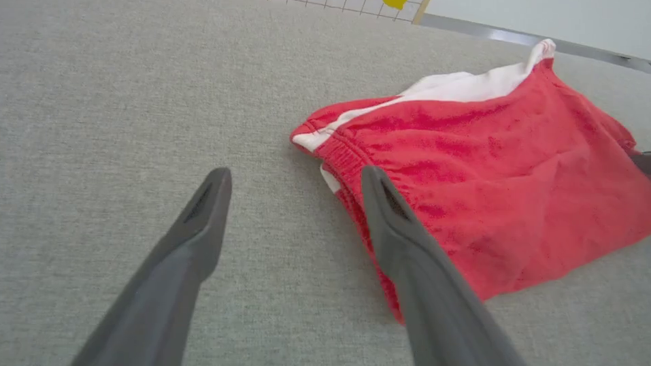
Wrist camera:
> How far away from the viewer does the shorts at (497, 193) sit?
Options: 0.106 metres | 0.182 metres
0.182 metres
> Which is at a greater distance from the camera, the waistband at (341, 156) or point (176, 259)?
Options: point (176, 259) | the waistband at (341, 156)
the waistband at (341, 156)
> What distance separates point (214, 322) from the camera?
Options: 0.591 metres | 0.149 metres | 0.297 metres
0.149 metres
> How much distance separates the camera from point (609, 158)?
Options: 0.271 metres | 0.585 metres
0.271 metres
> How far does point (407, 14) lie from the point of view of this shot?
Options: 0.868 metres | 1.825 metres
0.868 metres
